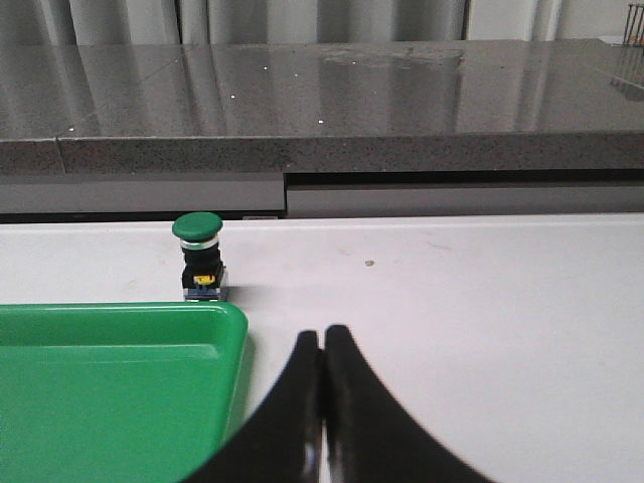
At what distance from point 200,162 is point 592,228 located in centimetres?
42.0

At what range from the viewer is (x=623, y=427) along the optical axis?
0.311 m

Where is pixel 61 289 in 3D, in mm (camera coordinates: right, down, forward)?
(-229, 53, 445)

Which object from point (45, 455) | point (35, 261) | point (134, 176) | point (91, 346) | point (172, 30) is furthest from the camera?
point (172, 30)

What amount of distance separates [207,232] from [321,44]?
0.767m

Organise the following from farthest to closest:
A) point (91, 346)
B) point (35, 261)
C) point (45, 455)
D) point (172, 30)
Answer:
point (172, 30), point (35, 261), point (91, 346), point (45, 455)

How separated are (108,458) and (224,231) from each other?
277mm

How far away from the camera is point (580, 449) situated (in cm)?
29.7

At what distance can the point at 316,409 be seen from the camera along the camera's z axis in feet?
0.263

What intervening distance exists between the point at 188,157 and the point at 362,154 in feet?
0.591

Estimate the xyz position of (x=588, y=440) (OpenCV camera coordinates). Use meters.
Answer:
(0.163, 0.127, 0.303)

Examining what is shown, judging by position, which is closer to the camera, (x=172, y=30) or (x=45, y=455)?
(x=45, y=455)

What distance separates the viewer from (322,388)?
87 mm

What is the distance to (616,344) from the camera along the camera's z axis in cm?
37.7

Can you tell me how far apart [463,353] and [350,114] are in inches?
12.33

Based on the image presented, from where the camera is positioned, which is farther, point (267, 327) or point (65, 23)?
point (65, 23)

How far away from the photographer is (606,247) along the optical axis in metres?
0.502

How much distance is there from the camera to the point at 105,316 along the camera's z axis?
0.374 meters

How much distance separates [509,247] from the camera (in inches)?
19.79

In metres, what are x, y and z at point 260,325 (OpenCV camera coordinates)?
(-0.047, 0.077, 0.397)

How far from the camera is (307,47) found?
997 millimetres

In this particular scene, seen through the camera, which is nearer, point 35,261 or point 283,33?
point 35,261

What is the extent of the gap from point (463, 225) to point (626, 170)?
19.1 cm
